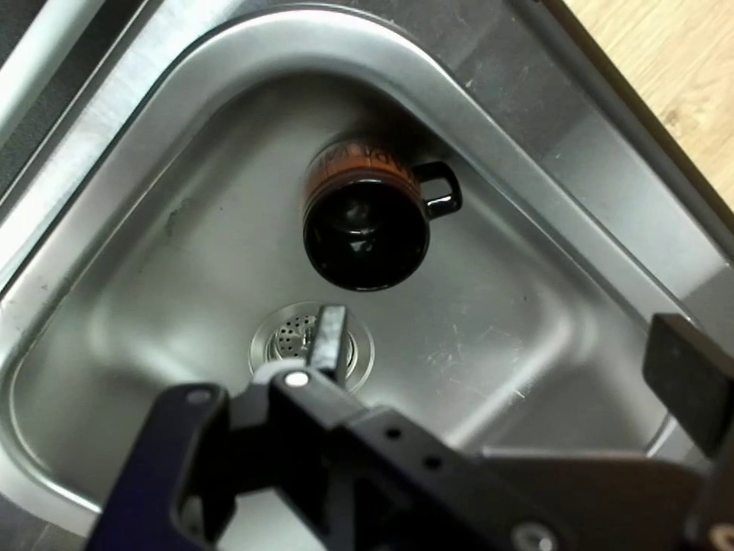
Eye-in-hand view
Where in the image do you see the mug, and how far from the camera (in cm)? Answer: (x=365, y=229), 44.4 centimetres
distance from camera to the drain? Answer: 54.6 centimetres
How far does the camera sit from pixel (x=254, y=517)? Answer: 57.0 centimetres
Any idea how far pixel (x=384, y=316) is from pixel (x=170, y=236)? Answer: 21.0 centimetres
